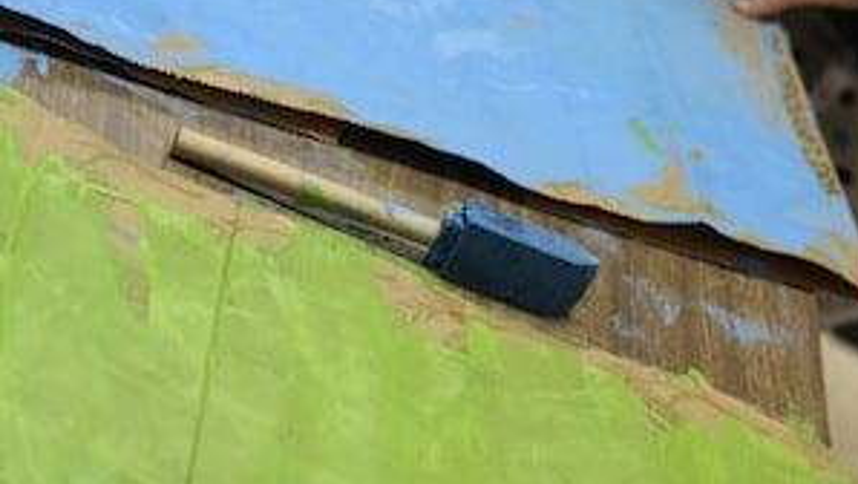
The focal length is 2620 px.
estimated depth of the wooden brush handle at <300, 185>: 93 centimetres
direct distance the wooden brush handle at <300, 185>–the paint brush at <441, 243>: 5 centimetres
